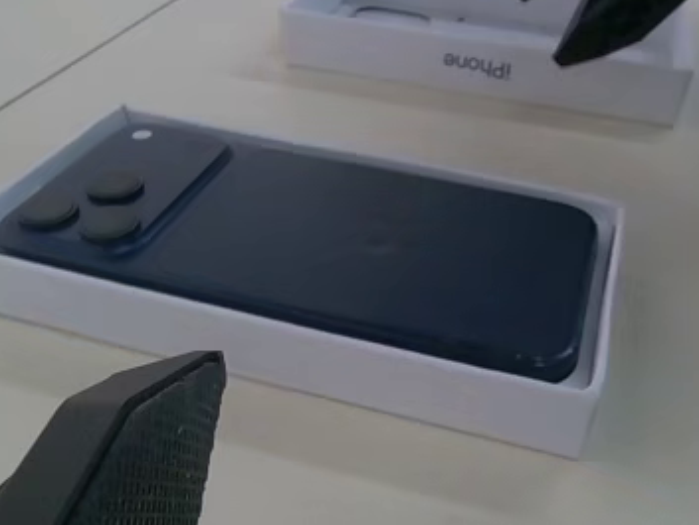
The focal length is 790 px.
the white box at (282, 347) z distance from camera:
8 inches
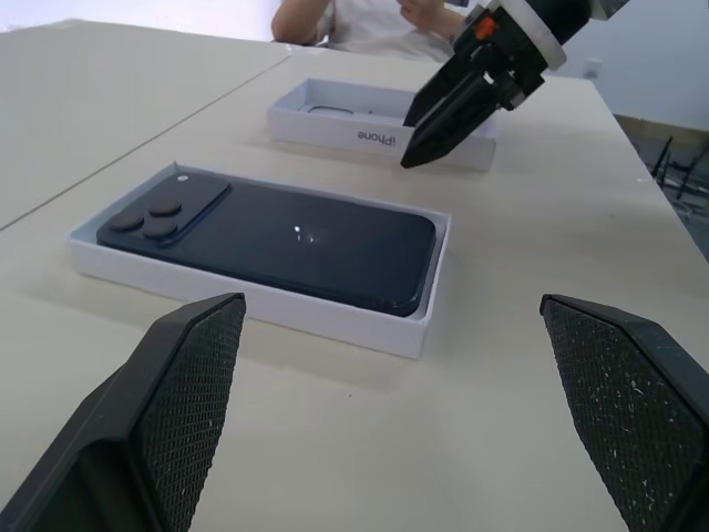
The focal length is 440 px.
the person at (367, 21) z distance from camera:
37 inches
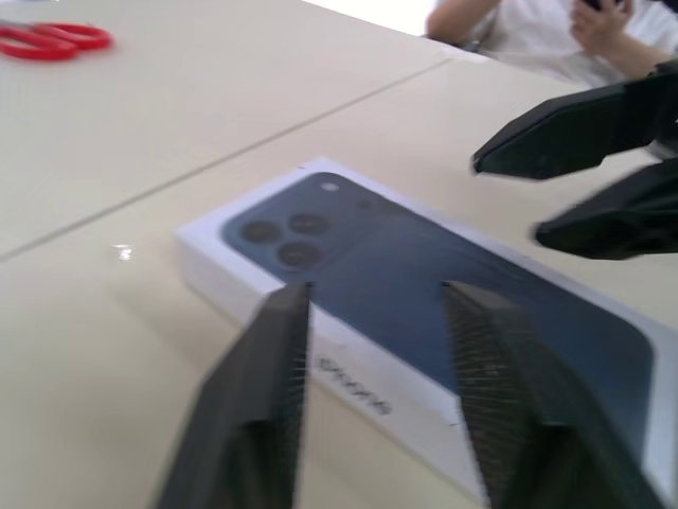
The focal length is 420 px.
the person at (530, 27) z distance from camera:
34 inches
